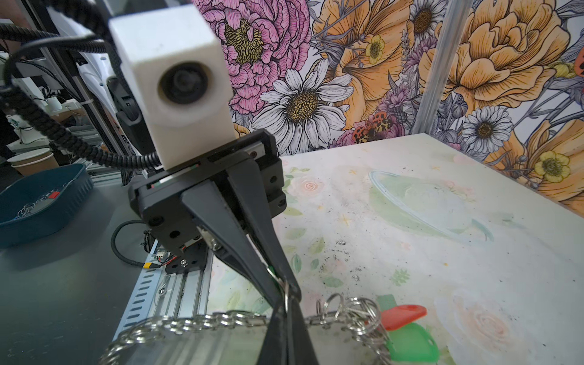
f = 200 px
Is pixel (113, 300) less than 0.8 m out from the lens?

Yes

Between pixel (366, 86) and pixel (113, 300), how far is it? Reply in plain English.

In the real scene, pixel (113, 300) and pixel (366, 86) are separated by 0.80 m, point to point.

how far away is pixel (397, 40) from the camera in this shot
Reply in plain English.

In this image, the depth of pixel (397, 40) is roughly 0.60 m.

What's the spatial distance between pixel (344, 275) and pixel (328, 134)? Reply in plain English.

The estimated distance from pixel (328, 134) to pixel (344, 275) is 0.50 m.

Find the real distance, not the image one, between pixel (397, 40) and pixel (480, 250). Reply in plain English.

Pixel (480, 250) lies at a distance from pixel (397, 40) of about 0.57 m.

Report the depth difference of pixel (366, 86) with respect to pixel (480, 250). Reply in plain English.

The additional distance from the camera to pixel (366, 86), beyond pixel (480, 250), is 0.31 m.

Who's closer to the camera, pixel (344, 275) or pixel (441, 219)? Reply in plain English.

Comparing how far pixel (344, 275) and pixel (441, 219) are from the camera, the nearer is pixel (344, 275).

